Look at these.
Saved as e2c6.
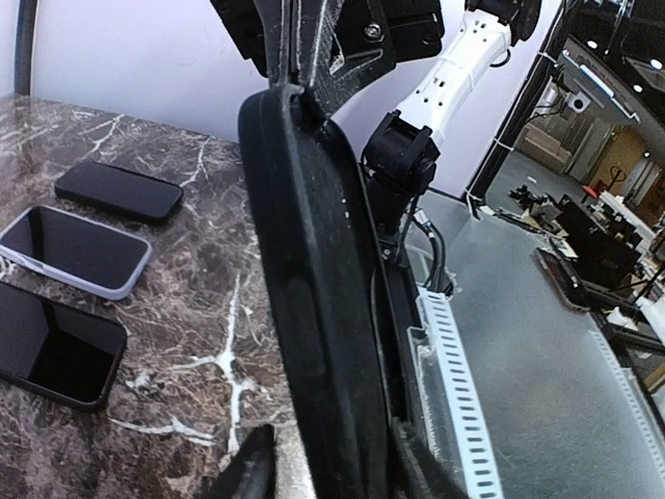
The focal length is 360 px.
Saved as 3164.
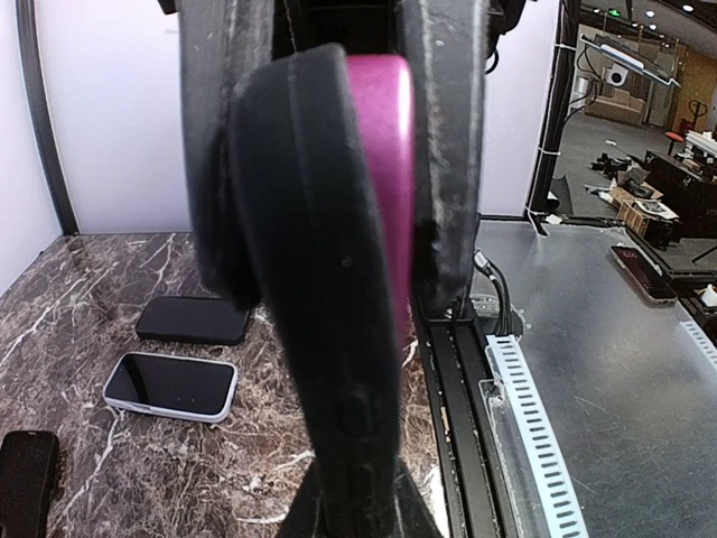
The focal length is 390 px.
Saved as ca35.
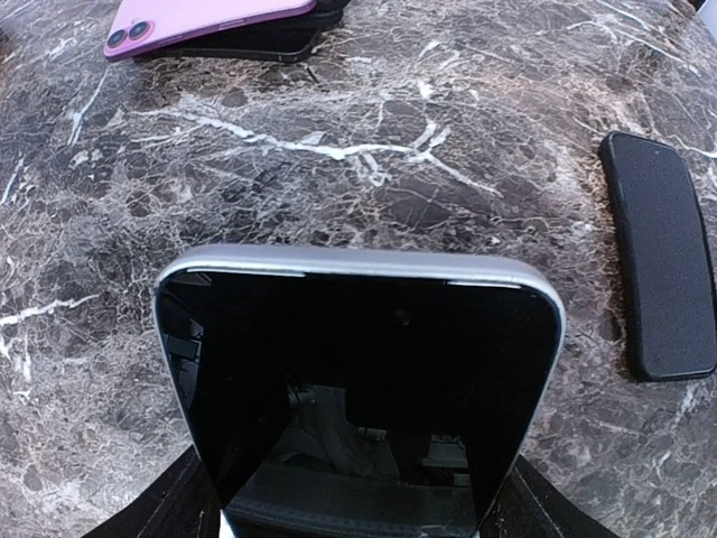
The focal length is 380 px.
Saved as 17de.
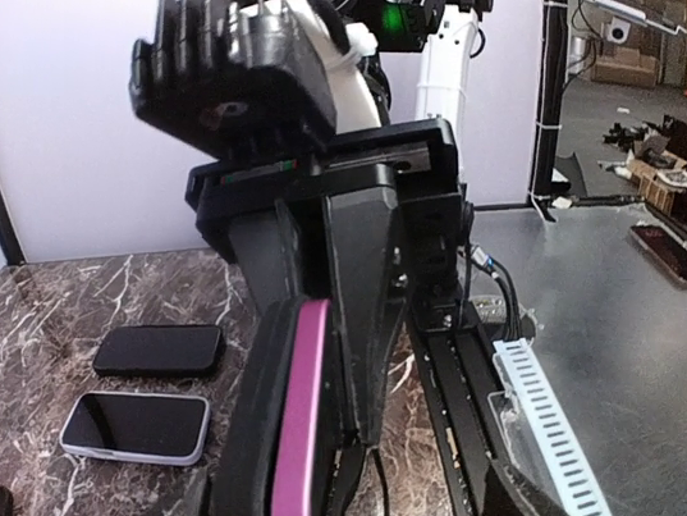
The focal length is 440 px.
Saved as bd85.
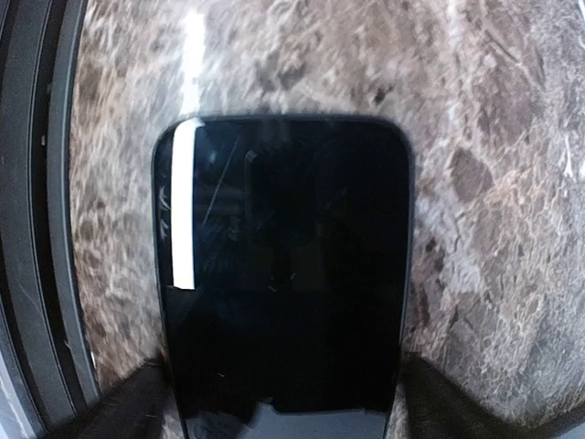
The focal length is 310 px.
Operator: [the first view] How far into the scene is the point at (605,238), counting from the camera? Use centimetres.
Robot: 260.8 centimeters
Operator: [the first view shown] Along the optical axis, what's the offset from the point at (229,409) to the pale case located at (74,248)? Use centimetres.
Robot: 3.9 centimeters
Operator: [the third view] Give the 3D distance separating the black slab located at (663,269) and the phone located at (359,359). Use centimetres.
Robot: 19.9 centimeters
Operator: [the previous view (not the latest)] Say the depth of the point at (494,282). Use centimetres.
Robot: 54.7 centimeters
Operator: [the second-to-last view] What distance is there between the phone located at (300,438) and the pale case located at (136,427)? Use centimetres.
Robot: 35.3 centimeters
